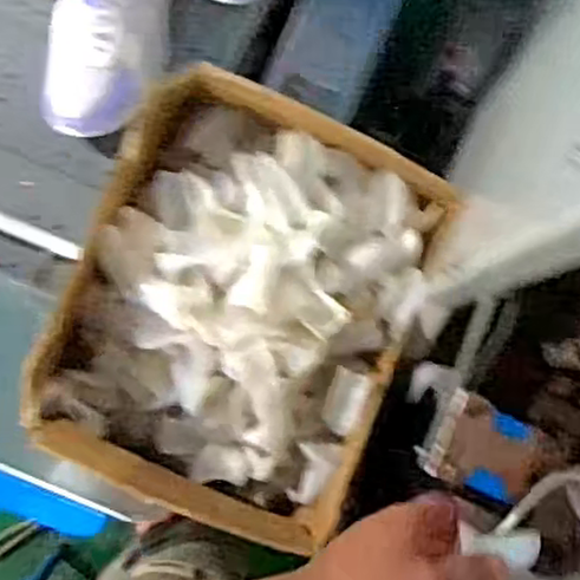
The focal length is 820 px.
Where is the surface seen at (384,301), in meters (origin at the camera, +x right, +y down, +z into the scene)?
(0.076, 0.010, 0.656)

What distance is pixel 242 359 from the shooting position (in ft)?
2.015

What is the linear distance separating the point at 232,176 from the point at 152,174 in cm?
6.1

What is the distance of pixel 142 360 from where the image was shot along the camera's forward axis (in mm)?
660

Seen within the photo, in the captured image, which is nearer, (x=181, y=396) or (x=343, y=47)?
(x=181, y=396)

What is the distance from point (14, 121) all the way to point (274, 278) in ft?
1.452

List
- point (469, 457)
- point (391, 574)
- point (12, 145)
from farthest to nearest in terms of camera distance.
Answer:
point (12, 145) → point (469, 457) → point (391, 574)

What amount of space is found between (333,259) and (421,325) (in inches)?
3.48

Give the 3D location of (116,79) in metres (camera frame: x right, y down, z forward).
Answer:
(-0.161, -0.195, 0.761)

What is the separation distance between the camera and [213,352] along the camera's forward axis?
0.627 meters

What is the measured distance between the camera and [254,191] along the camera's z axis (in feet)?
2.092

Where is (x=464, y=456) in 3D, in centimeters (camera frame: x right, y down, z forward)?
(11.2, 10.7, 52.0)

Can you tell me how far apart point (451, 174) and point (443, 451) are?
17.74 inches

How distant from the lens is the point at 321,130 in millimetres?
665

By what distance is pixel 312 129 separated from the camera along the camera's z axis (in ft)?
2.173

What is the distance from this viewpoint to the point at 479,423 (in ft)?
1.699

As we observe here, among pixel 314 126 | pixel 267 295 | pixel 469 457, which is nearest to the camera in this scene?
pixel 469 457

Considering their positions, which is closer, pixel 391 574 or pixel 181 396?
pixel 391 574

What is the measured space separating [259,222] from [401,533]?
262 mm

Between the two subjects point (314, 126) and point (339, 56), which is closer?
point (314, 126)

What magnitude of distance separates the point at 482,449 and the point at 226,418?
0.687 feet

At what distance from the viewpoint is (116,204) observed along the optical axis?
63.2 centimetres

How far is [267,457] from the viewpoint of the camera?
0.660m
